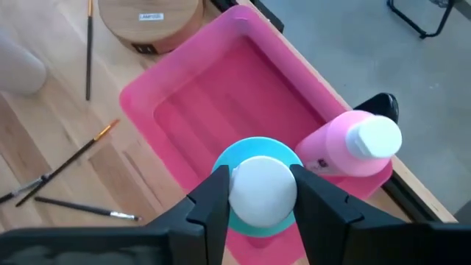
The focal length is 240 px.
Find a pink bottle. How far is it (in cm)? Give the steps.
Location: (346, 147)
Edge pixels: (333, 119), (371, 175)
Span in pixels = √((371 − 333)² + (175 − 119)²) = 68 px
Real span ≈ 4.9 cm
Distance from the camera = focal length × real span / span in pixels = 240 × 4.9 / 68 = 17.3 cm
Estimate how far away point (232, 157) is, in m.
0.112
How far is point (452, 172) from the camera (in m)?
1.145
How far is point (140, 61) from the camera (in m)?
0.342
